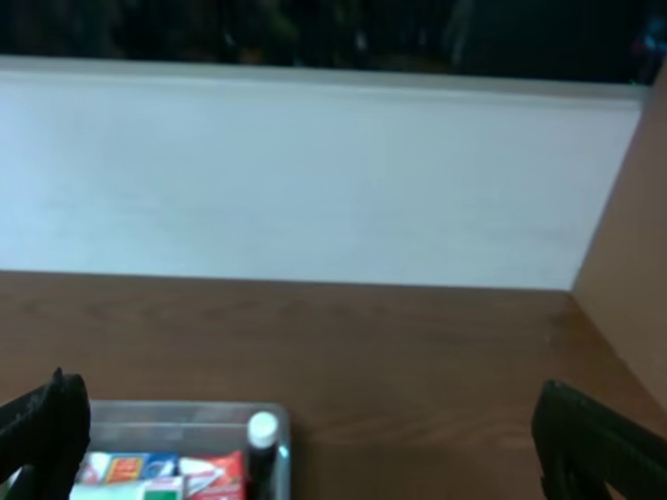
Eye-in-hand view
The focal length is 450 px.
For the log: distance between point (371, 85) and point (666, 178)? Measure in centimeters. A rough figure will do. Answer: Approx. 45 centimeters
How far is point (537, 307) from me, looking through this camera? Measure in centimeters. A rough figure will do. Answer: Approx. 86 centimeters
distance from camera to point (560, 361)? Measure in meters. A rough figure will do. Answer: Approx. 0.74 meters
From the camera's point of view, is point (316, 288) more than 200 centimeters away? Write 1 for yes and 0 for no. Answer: 0
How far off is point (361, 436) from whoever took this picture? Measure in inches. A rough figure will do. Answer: Approx. 23 inches
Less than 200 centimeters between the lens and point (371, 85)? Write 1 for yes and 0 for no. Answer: 1
